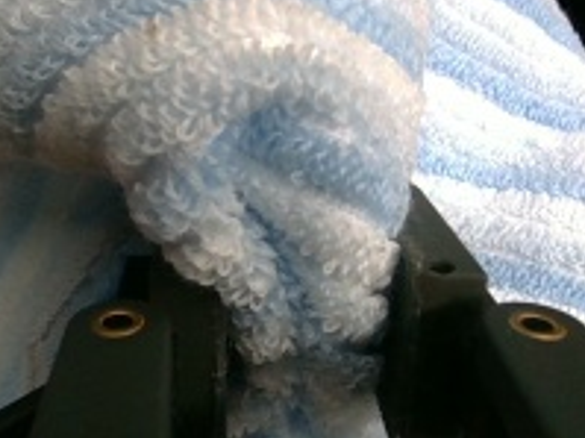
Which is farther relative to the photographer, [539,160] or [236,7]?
[539,160]

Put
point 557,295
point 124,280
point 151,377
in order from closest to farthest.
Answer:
1. point 151,377
2. point 124,280
3. point 557,295

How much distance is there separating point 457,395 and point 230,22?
52 millimetres

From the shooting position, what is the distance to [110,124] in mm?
71

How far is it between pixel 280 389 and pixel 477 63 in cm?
5.9

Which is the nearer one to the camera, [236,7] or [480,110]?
[236,7]

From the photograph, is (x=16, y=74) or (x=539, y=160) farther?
(x=539, y=160)

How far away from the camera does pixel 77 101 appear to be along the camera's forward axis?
2.84 inches

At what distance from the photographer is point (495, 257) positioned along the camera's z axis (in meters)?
0.101

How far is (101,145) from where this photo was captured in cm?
7.4

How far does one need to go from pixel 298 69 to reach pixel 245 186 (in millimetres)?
15

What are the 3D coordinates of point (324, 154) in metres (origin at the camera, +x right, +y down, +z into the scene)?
(0.004, -0.008, 0.075)

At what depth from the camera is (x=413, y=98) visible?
8.3 centimetres

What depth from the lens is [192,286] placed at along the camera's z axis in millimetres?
77

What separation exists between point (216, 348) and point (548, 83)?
2.89 inches

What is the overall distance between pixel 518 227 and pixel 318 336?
40 mm

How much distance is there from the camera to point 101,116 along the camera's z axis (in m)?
0.072

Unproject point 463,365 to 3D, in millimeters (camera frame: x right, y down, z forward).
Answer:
(20, 17, 79)

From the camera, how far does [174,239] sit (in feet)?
0.246

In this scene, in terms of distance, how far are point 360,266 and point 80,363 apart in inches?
1.36

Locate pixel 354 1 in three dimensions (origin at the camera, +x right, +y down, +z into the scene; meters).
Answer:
(0.007, -0.026, 0.076)

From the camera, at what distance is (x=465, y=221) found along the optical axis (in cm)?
10.1

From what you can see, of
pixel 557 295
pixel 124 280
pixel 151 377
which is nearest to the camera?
pixel 151 377
